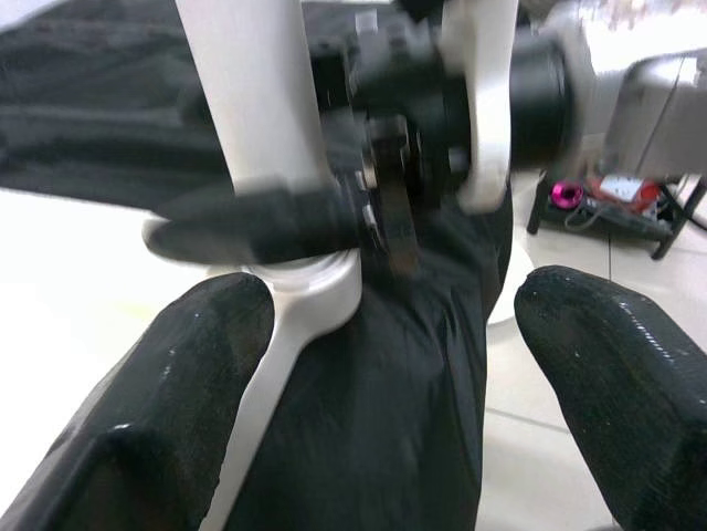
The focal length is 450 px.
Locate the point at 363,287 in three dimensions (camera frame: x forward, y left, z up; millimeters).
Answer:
(221, -5, -12)

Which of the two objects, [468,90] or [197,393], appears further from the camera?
[468,90]

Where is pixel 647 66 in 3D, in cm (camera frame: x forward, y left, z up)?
(12.5, -8.3, 5.5)

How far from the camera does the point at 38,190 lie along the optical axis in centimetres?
27.4

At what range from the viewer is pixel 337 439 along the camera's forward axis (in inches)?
6.82

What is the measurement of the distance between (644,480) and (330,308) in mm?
145

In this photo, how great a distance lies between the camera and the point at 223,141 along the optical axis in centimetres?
16.2

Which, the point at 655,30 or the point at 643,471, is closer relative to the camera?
the point at 643,471

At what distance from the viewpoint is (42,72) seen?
393 millimetres

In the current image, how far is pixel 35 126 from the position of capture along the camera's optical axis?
12.62 inches

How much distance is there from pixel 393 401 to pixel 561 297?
0.113 metres

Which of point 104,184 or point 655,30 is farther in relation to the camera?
point 104,184

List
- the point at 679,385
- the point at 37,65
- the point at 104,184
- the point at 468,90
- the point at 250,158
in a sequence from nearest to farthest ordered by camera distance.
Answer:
the point at 679,385 < the point at 468,90 < the point at 250,158 < the point at 104,184 < the point at 37,65

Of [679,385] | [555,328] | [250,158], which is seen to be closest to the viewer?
[679,385]

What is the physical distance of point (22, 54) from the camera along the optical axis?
426 millimetres

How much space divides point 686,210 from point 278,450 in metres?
1.078

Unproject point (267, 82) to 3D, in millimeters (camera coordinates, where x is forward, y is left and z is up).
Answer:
(145, 28, 59)

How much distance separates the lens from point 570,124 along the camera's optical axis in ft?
0.451

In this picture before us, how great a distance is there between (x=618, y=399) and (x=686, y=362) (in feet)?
0.036

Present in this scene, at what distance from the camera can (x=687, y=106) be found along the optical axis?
4.94 inches

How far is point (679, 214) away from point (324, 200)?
107.8 centimetres

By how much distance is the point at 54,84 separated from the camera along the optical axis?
14.74 inches

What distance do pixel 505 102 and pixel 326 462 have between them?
13.7 cm
